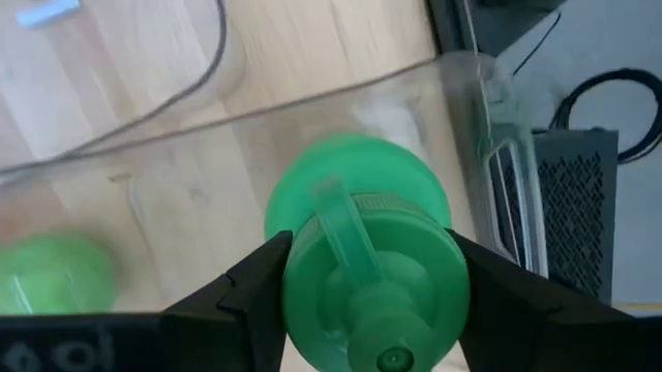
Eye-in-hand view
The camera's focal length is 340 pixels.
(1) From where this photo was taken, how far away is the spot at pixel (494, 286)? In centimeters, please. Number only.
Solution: 7.2
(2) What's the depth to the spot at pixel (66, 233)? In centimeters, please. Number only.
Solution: 24.1
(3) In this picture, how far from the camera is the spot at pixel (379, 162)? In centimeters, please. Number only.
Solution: 11.1
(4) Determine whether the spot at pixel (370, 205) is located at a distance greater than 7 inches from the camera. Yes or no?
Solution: No.
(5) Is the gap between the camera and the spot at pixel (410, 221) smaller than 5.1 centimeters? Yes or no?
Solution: No.
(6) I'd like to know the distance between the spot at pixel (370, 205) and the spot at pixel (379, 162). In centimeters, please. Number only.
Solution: 3.3
